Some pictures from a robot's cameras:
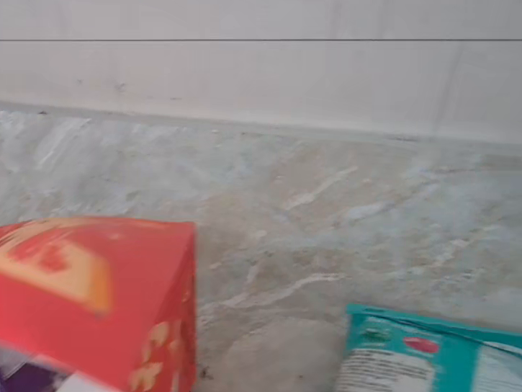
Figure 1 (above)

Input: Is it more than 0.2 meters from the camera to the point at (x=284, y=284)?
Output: Yes.
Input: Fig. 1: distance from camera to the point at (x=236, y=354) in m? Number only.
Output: 0.374
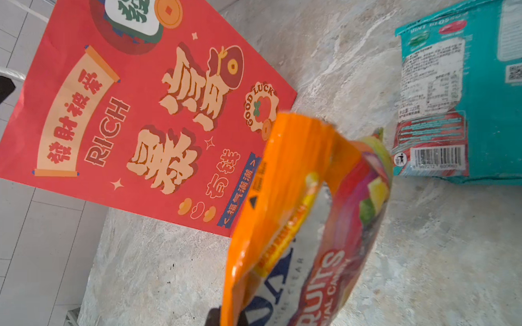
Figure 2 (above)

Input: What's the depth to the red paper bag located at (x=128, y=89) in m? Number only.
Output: 0.213
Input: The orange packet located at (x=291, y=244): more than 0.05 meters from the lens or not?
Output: Yes.
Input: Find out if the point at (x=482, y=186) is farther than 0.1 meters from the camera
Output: Yes.
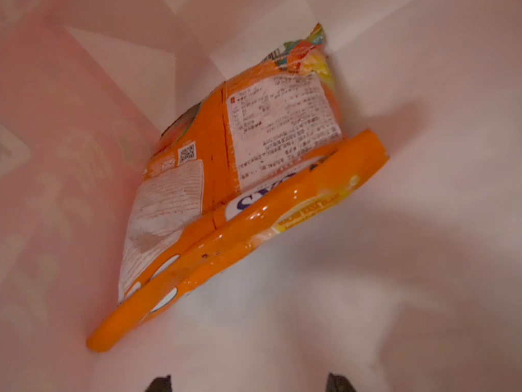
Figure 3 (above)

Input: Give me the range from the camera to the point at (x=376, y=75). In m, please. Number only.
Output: 0.186
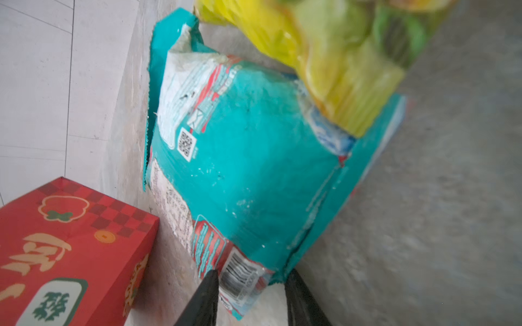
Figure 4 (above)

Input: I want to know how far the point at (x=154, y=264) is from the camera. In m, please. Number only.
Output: 0.231
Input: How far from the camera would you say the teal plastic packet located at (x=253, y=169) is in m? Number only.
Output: 0.071
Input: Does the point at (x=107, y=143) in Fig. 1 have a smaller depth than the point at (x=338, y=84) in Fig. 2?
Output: No.
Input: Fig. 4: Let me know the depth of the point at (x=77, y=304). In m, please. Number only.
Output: 0.135
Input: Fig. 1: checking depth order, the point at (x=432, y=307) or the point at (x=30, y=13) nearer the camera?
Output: point at (x=432, y=307)
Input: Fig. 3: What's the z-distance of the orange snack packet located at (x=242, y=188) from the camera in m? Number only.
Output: 0.166
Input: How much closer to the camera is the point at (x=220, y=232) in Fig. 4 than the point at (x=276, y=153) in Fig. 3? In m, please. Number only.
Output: 0.084
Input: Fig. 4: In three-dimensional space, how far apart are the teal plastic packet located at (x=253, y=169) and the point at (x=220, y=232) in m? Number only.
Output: 0.035
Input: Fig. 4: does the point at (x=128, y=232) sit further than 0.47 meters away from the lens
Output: No.
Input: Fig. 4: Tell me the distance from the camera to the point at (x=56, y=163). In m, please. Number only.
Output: 0.486
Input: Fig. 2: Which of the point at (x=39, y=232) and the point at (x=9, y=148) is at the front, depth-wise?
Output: point at (x=9, y=148)
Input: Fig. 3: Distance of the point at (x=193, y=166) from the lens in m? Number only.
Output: 0.190
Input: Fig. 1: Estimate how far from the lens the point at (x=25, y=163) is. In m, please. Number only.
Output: 0.550
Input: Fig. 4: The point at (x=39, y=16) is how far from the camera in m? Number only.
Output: 0.274
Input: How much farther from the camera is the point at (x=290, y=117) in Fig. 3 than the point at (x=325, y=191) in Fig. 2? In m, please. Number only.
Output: 0.090
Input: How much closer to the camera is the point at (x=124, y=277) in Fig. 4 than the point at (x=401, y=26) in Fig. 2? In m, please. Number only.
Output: 0.107
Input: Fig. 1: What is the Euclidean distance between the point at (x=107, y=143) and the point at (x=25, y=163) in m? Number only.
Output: 0.104
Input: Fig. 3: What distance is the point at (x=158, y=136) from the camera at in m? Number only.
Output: 0.248
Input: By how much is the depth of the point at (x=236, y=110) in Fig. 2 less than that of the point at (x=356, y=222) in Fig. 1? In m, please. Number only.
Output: 0.171
